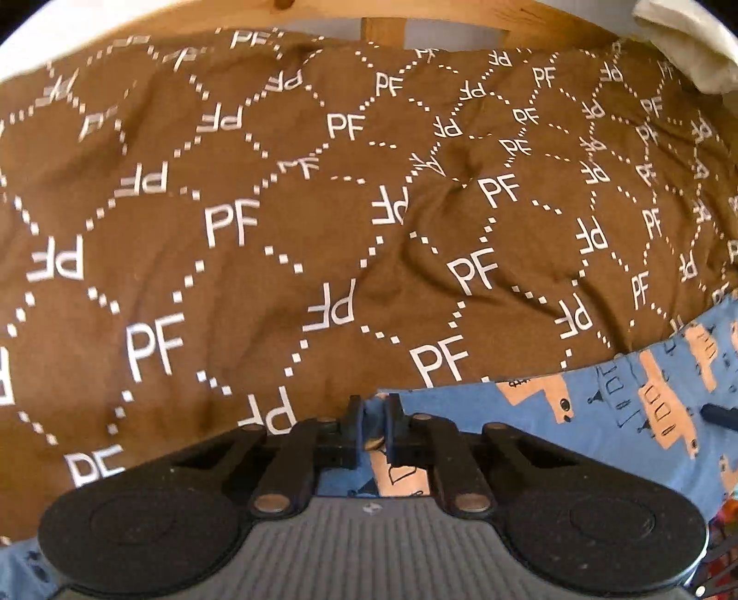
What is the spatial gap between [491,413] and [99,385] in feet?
0.64

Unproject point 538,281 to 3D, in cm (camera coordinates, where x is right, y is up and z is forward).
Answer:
(10.6, 2.5, 20.3)

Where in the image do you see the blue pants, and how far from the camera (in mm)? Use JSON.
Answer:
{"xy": [576, 416], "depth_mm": 179}

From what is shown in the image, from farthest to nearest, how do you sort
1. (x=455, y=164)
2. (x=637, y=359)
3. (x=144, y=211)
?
(x=455, y=164) → (x=637, y=359) → (x=144, y=211)

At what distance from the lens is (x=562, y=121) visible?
280 mm

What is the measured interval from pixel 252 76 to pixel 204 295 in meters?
0.19

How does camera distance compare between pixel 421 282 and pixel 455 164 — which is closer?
pixel 421 282

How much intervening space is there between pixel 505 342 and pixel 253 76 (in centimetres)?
26.7

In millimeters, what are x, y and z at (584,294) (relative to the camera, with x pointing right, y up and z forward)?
(147, 18, 206)

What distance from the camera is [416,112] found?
26.5 centimetres

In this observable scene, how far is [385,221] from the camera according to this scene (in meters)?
0.20

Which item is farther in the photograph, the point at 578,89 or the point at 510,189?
the point at 578,89

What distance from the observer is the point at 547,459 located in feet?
0.25

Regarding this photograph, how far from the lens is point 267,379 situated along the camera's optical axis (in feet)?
0.56

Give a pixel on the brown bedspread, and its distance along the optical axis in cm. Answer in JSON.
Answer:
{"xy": [231, 276], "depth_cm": 15.8}

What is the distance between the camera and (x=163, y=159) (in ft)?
0.54

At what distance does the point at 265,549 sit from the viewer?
0.154ft

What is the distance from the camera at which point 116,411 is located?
0.393ft

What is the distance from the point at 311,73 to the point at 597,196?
10.09 inches
